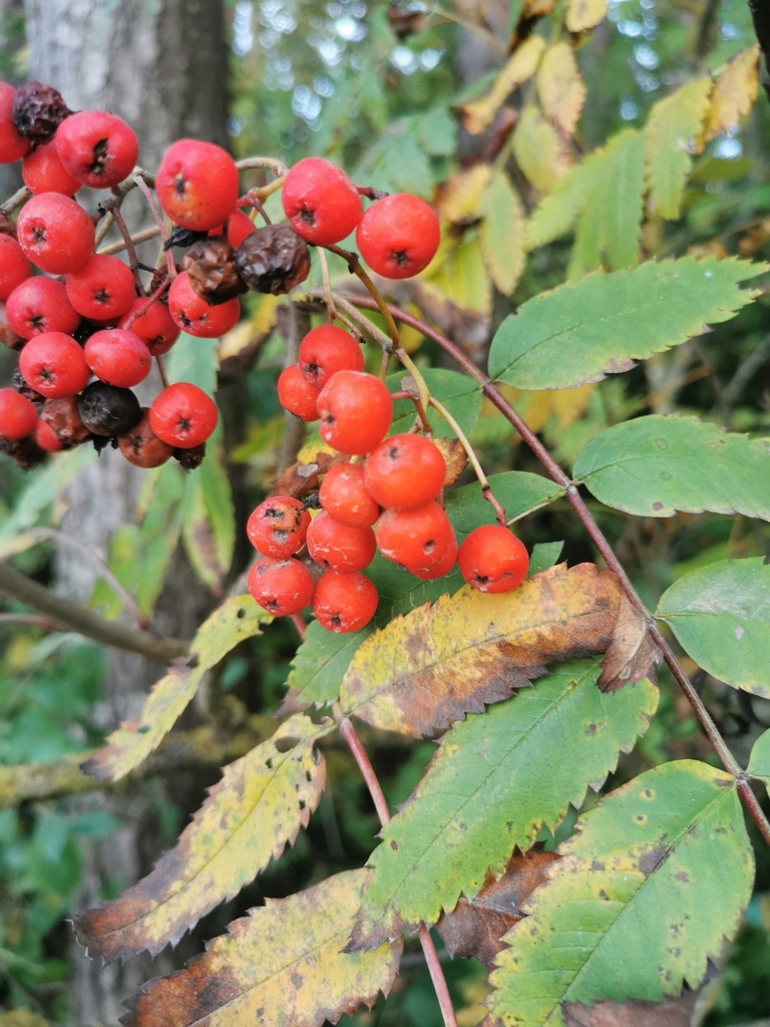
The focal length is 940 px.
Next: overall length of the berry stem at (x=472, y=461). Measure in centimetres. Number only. 2
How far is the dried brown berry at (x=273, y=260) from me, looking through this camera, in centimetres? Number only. 10
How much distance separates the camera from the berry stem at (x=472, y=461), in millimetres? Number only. 108
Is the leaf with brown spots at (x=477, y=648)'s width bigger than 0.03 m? no
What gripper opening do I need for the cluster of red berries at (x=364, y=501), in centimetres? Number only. 3
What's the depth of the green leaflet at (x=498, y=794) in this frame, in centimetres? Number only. 10
